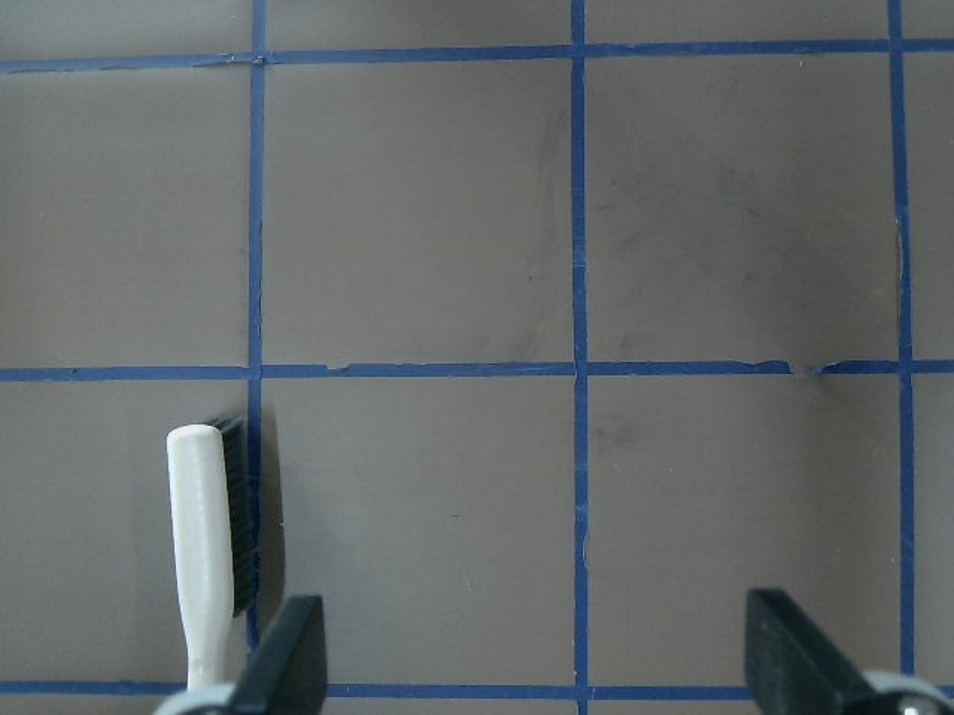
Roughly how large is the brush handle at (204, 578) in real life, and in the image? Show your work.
Actual size ≈ 17.3 cm
Endpoints: (194, 424), (212, 685)
Apparent size = sqrt((212 - 194)^2 + (685 - 424)^2) = 262 px
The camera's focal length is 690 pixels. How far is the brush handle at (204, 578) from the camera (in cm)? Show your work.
Distance from the camera = focal length * actual size / apparent size = 690 * 17.3 / 262 = 45.6 cm
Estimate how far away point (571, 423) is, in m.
0.509
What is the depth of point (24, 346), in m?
0.522
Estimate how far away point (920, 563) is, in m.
0.499
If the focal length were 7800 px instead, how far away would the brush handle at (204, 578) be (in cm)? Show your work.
Distance from the camera = focal length * actual size / apparent size = 7800 * 17.3 / 262 = 515.0 cm
